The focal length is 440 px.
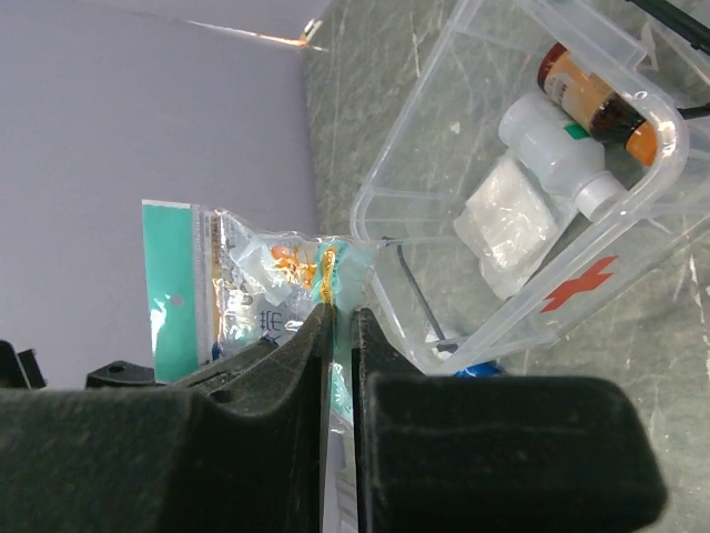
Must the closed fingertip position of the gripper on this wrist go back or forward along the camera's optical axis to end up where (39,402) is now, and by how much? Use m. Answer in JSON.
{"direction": "back", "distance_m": 0.116}

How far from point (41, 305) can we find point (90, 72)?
32.1 cm

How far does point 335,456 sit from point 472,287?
422 millimetres

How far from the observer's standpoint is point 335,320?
0.15m

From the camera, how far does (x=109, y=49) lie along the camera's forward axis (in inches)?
24.01

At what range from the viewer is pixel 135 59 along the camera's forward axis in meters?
0.62

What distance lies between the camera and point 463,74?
0.42 meters

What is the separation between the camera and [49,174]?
0.55m

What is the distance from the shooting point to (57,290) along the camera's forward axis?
53.7cm

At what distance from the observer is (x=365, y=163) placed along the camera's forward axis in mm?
580

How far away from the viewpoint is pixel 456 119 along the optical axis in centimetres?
43.2

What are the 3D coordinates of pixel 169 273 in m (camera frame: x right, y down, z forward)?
(-0.073, 0.004, 0.163)

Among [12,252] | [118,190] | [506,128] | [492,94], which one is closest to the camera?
[506,128]

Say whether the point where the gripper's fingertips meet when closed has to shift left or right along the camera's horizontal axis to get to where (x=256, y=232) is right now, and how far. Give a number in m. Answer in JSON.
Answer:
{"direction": "left", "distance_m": 0.035}

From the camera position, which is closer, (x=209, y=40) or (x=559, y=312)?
(x=559, y=312)

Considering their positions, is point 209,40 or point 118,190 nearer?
point 118,190

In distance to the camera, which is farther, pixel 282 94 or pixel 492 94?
pixel 282 94

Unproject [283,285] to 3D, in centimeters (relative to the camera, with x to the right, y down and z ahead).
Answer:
(-2.8, 0.8, 15.1)

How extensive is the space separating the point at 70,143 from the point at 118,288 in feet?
0.66

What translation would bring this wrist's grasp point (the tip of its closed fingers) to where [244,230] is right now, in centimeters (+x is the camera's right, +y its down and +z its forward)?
(-4.0, -2.9, 0.8)

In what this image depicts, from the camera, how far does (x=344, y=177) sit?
2.066 ft

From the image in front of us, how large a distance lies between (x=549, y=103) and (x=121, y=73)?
0.59m

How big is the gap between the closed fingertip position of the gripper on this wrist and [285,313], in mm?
25

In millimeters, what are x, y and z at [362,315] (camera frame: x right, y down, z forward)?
(0, 16, 136)

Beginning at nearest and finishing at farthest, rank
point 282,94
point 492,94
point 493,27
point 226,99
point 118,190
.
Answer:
point 493,27, point 492,94, point 118,190, point 226,99, point 282,94

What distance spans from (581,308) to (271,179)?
1.701 feet

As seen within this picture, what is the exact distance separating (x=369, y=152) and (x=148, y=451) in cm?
55.5
